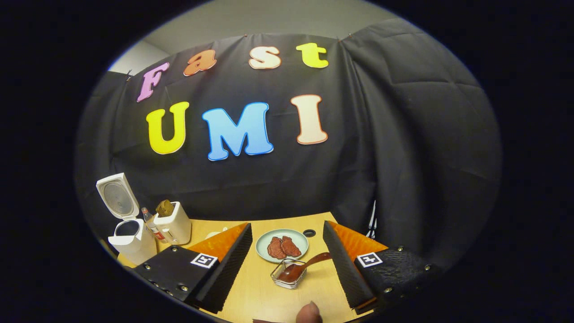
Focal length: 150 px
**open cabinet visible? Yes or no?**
no

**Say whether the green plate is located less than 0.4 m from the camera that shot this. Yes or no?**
no

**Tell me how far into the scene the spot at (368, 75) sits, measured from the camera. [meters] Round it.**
0.60

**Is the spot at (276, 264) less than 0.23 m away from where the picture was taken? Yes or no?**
no

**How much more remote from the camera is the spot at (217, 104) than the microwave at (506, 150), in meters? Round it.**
no microwave in this image

